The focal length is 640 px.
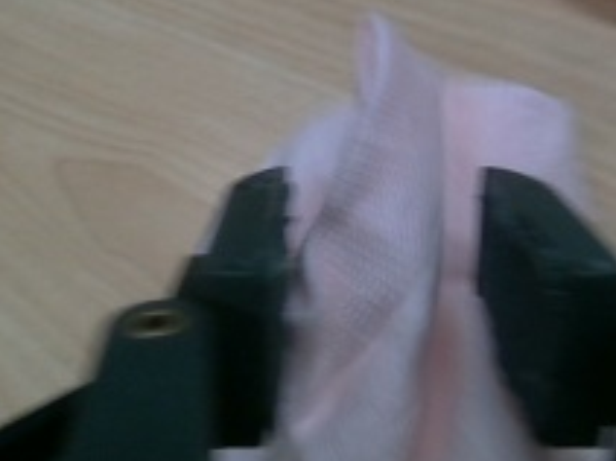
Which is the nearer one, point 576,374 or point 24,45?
point 576,374

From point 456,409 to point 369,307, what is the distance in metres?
0.019

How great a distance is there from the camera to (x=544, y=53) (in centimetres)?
15.7

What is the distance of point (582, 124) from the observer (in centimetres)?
14.5

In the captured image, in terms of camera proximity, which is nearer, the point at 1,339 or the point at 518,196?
the point at 518,196

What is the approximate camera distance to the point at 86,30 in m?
0.197

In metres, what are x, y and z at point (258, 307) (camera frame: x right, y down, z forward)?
(-0.005, 0.008, 0.071)

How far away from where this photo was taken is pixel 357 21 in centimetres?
17.5

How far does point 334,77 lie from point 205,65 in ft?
0.126

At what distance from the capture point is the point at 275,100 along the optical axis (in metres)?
0.168

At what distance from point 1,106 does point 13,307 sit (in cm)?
6.7

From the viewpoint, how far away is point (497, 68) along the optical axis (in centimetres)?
15.7

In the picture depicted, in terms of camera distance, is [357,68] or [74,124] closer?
[357,68]

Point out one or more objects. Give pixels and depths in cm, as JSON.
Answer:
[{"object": "held sock", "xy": [404, 275], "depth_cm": 9.2}]

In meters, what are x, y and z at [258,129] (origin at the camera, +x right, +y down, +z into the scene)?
(-0.013, -0.026, 0.165)

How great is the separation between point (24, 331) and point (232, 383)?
0.098m

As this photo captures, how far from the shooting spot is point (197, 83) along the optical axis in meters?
0.177

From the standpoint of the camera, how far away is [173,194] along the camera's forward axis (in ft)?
0.528
